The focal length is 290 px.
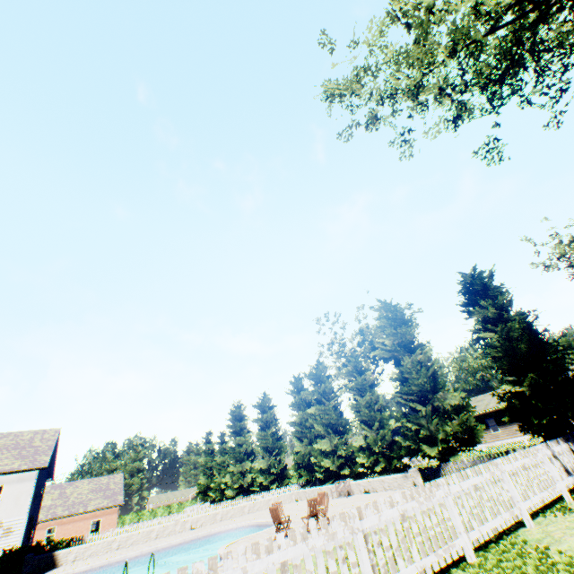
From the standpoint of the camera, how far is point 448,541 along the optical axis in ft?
18.6

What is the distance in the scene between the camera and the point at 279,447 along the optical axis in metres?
35.2

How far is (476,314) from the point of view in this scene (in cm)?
1928

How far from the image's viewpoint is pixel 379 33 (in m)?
12.6

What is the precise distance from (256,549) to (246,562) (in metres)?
0.19

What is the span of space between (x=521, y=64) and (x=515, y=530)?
15.7 m

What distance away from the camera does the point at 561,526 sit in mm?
6535

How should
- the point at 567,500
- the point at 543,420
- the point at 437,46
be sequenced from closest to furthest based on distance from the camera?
the point at 567,500 < the point at 437,46 < the point at 543,420

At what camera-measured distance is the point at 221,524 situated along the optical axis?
71.7 feet

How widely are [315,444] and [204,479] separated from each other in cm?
3460

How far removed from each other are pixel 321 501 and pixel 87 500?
46372 mm

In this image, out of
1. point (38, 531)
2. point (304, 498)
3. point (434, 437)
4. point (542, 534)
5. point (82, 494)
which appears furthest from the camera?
point (82, 494)

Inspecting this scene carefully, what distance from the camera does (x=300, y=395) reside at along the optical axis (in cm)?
3322

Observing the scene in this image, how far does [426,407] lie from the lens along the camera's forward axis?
21.3 m

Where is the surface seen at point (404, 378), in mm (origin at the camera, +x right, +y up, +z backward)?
(9143, -7057, -22250)

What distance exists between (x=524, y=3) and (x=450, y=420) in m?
21.9

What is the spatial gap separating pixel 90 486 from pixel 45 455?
75.2 ft

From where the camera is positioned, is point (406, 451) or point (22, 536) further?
point (22, 536)

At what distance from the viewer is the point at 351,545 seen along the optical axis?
15.5 ft

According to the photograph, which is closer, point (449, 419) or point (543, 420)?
point (543, 420)

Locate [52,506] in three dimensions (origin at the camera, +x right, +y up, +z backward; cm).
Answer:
(-3259, -3047, -3988)

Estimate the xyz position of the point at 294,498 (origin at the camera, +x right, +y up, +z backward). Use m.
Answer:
(0.74, -20.41, -27.73)

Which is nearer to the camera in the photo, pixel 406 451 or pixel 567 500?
pixel 567 500
